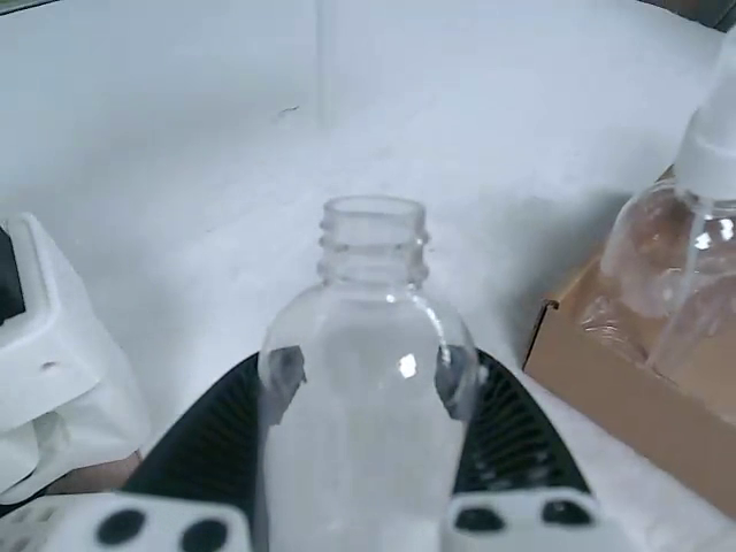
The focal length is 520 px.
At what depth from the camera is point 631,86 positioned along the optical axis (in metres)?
0.37

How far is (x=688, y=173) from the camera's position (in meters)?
0.15

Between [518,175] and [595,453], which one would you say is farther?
[518,175]

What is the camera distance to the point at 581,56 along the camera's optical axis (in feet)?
1.29

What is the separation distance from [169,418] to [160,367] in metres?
0.03

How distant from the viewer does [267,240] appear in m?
0.28

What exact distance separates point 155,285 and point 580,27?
38.3 cm

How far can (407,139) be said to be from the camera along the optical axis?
1.078 feet

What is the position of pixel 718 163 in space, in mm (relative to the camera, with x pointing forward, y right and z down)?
(136, 88, -29)

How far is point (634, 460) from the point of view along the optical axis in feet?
0.67

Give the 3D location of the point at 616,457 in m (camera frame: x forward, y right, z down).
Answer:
(0.206, 0.094, 0.071)

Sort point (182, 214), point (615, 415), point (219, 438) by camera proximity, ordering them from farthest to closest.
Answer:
point (182, 214) > point (615, 415) > point (219, 438)

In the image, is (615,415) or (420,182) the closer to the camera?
(615,415)

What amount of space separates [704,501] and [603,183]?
177mm

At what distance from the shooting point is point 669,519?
0.19 m

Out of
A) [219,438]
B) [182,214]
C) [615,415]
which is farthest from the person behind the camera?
[182,214]

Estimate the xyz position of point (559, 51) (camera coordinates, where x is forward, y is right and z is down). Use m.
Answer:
(0.400, 0.139, -0.173)

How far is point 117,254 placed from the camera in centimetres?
26.7

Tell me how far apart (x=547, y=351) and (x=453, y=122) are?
0.615ft

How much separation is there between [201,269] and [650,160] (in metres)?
0.27

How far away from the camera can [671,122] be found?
0.34 m

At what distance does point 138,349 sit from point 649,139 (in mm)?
319

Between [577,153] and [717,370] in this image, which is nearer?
[717,370]
